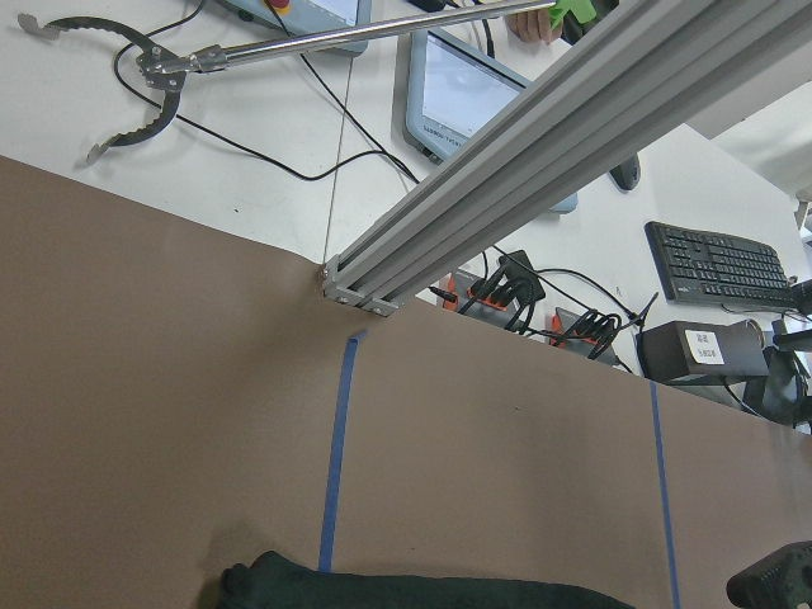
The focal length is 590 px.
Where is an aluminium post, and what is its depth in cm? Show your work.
Pixel: (508, 165)
Edges: (530, 86), (591, 180)
Span in the image = sqrt((591 - 530)**2 + (180 - 86)**2) = 112 px
Physical span ~ 6.4 cm
Distance = focal length * physical span / span in the image = 590 * 6.4 / 112 = 33.7 cm
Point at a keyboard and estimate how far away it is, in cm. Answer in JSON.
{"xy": [718, 259], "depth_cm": 109.4}
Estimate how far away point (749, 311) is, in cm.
112.0
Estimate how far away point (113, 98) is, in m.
0.567
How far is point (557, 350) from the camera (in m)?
0.630
